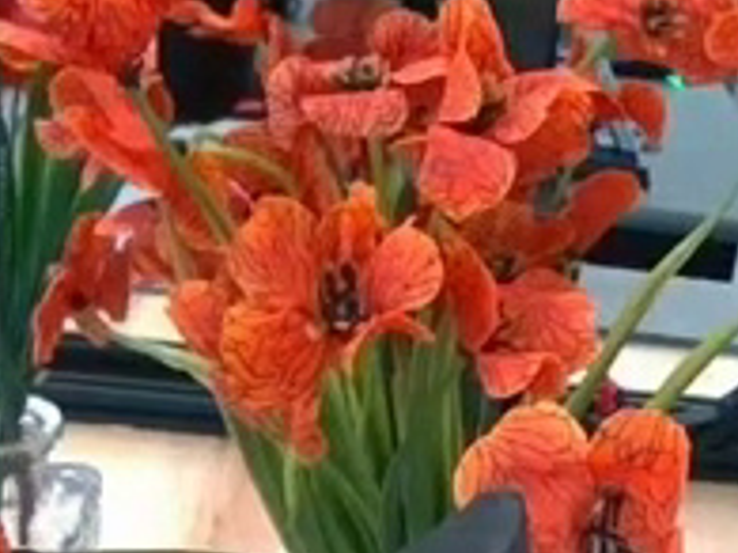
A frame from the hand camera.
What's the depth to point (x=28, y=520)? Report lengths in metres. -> Point (x=28, y=520) sits about 0.456m away.
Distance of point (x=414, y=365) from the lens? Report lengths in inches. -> 7.8in or so.
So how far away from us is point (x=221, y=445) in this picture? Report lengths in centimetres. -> It's 70.1cm away.
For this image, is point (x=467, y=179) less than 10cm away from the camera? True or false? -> False.
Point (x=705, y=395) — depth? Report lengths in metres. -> I'd say 0.761m.
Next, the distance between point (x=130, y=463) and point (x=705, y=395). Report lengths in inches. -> Approximately 13.6in.
